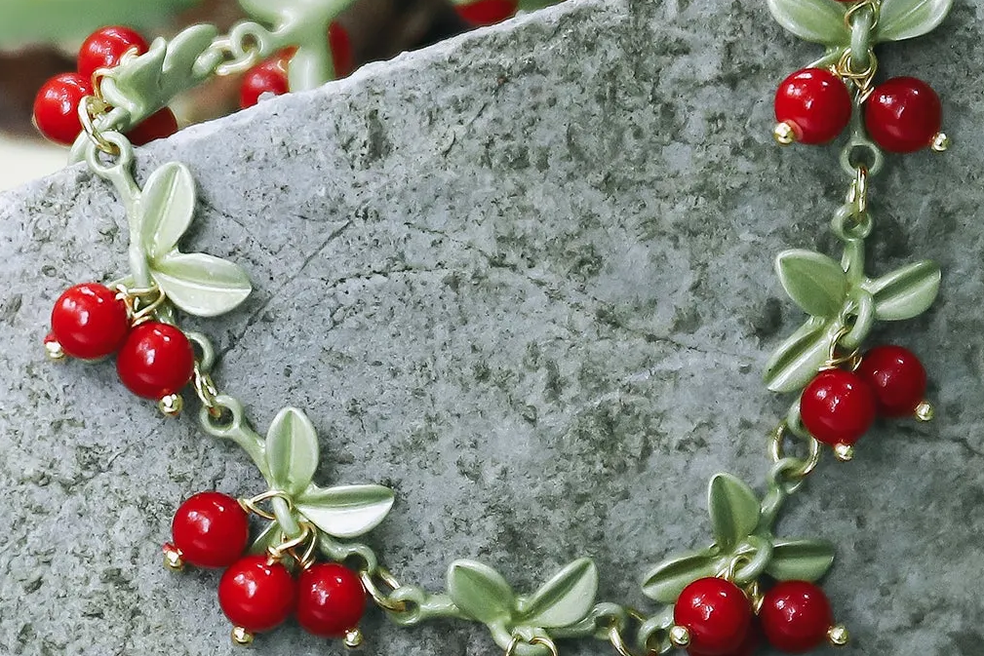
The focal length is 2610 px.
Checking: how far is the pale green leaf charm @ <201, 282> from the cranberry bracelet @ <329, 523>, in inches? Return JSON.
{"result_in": 0.8}
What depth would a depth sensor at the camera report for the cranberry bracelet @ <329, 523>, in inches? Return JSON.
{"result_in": 7.2}
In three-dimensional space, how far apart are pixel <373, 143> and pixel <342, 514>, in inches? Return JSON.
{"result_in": 1.0}
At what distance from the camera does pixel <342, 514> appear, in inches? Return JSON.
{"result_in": 7.2}
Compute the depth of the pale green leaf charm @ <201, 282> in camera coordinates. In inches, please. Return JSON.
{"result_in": 7.2}
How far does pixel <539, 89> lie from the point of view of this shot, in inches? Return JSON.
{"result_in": 7.2}
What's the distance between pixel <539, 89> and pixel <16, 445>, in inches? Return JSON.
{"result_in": 1.7}
